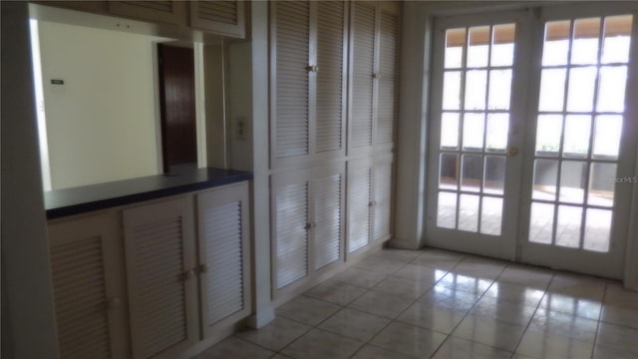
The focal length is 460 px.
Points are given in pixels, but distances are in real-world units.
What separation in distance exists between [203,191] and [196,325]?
0.66 m

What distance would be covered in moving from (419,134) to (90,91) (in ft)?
8.31

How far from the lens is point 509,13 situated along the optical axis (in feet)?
11.6

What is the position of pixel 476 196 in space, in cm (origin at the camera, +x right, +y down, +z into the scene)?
(131, 15, 385)

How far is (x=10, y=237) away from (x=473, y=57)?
3383mm

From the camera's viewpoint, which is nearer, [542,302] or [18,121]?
[18,121]

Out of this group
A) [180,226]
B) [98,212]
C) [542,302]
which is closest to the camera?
[98,212]

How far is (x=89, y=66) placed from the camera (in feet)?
8.11

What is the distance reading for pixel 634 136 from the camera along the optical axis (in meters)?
3.19

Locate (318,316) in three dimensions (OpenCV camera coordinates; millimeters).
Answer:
(-3, 829, 2791)

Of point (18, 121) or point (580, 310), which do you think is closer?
point (18, 121)

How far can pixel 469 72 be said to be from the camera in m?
3.75

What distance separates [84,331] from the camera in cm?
179

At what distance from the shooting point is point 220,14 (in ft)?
7.34

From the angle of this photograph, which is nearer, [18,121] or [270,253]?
[18,121]

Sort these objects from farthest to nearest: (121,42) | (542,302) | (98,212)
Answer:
(542,302)
(121,42)
(98,212)

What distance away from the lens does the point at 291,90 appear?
2713 mm

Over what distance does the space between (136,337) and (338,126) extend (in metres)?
1.84

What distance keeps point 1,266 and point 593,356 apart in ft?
8.63

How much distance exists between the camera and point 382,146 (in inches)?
149

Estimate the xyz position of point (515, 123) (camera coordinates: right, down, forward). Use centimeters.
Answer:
(153, -44, 359)

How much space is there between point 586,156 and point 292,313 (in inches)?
94.6

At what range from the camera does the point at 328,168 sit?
3.12 meters
